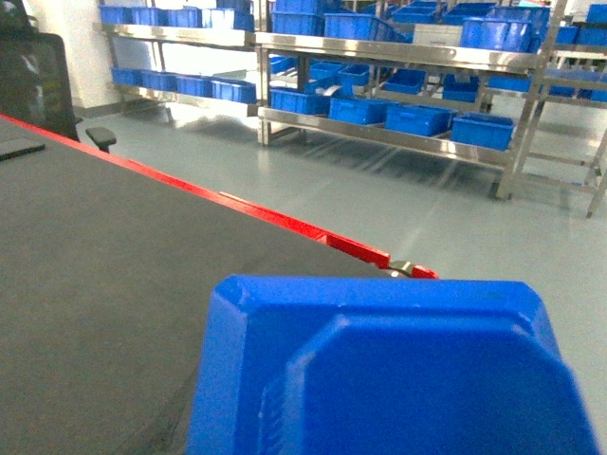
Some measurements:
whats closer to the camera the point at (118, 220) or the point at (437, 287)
point at (437, 287)
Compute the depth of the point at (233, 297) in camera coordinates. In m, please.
0.084
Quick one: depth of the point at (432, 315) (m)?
0.076
